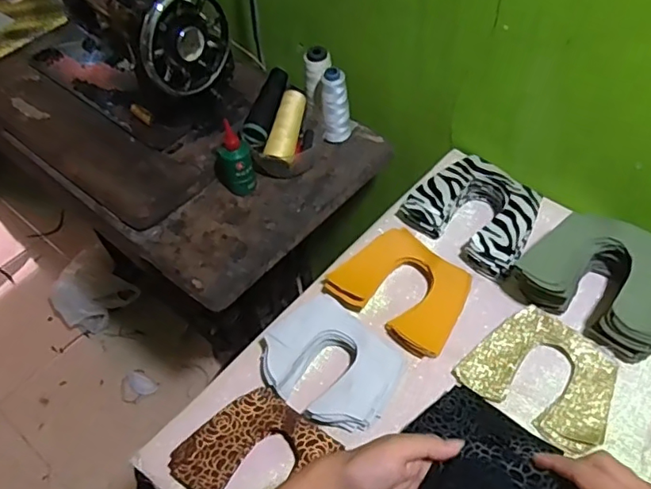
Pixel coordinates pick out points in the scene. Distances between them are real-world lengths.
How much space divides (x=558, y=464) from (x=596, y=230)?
380mm

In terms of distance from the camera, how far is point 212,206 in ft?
2.74

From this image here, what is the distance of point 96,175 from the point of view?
2.799 ft

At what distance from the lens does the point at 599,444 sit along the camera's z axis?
56.1 centimetres

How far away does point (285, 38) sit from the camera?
1.00m

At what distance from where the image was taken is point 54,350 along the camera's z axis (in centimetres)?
157.0

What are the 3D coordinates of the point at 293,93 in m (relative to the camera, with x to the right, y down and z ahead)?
(-0.046, -0.223, 0.866)

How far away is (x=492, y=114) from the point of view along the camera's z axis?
0.79m

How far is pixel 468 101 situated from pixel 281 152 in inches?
10.85

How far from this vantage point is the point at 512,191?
2.429 feet

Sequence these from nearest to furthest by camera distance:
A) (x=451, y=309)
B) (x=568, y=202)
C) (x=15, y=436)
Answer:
(x=451, y=309) < (x=568, y=202) < (x=15, y=436)

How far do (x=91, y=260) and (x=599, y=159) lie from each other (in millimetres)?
1340

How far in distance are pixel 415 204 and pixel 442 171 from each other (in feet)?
0.26

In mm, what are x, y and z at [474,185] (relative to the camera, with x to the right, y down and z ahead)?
(206, -78, 765)

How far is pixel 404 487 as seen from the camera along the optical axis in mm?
408

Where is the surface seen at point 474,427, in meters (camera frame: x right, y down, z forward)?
(0.157, 0.193, 0.559)

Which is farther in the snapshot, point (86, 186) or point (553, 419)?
point (86, 186)

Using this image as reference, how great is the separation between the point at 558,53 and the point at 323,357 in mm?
451

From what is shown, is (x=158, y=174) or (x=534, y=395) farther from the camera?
(x=158, y=174)

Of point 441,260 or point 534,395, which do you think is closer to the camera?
point 534,395

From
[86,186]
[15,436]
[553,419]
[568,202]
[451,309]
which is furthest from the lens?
[15,436]

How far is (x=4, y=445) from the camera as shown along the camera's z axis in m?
1.43

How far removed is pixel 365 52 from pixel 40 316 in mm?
1290
